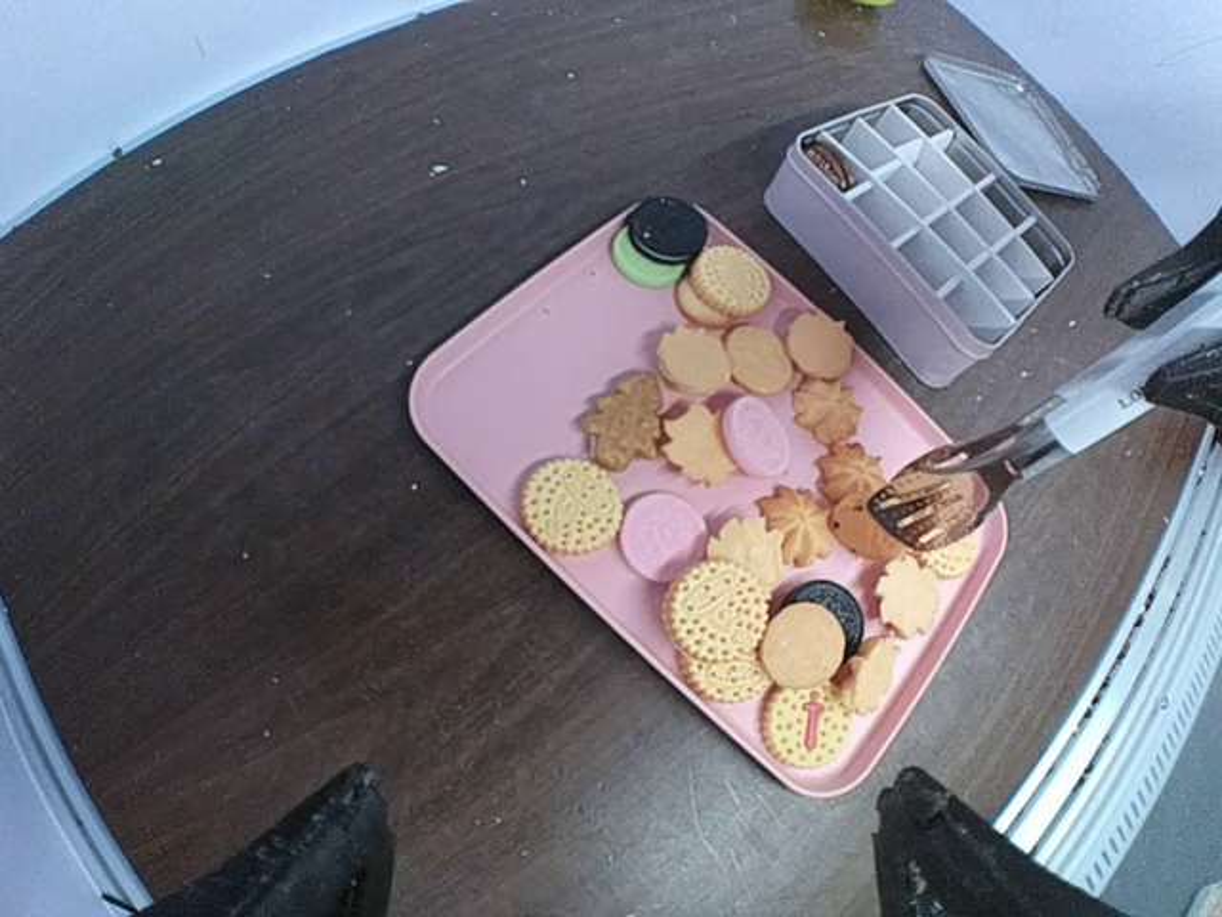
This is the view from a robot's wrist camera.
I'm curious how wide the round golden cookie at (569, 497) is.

4.8 cm

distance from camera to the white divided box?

38.6 cm

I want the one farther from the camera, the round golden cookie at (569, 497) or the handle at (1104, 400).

the round golden cookie

